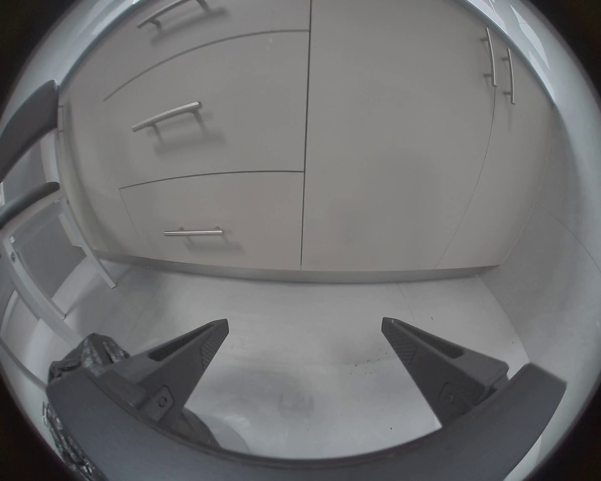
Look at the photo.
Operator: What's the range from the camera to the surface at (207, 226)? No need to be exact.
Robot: 13 in
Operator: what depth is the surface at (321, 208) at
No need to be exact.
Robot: 11 in
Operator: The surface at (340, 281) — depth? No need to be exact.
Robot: 19 in
